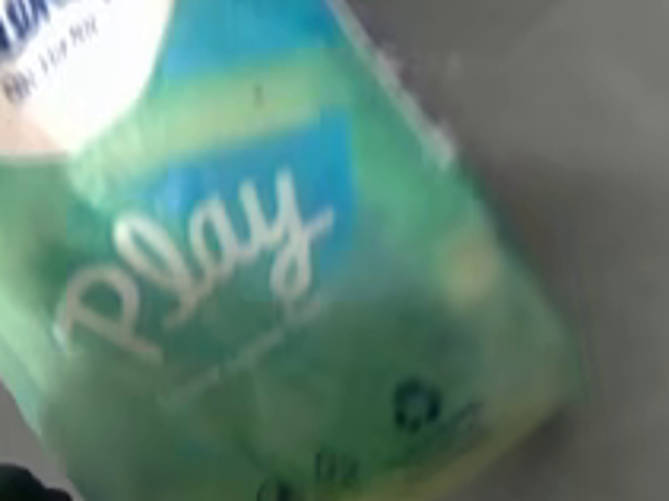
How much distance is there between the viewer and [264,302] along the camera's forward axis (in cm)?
10.0

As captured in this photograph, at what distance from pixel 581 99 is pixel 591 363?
0.033m

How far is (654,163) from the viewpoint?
126mm

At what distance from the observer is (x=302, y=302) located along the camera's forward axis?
100 mm

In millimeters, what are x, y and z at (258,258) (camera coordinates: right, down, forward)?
(-7, 1, 100)

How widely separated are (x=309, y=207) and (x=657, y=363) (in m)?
0.054

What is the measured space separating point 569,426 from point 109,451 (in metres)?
0.058

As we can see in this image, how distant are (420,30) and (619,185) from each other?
3.2 centimetres

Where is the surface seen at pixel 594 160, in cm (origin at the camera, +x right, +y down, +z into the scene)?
(3.2, -1.1, 12.7)

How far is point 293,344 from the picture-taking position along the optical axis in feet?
0.329

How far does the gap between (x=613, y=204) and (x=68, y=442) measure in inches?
2.74

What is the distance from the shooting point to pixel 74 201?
100 millimetres

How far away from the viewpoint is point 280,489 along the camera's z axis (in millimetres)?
102

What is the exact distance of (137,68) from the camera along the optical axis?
9.9 cm

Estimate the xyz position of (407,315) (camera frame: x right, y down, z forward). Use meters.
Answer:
(0.007, 0.006, 0.100)

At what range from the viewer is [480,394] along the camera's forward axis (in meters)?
0.102

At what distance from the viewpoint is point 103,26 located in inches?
3.92
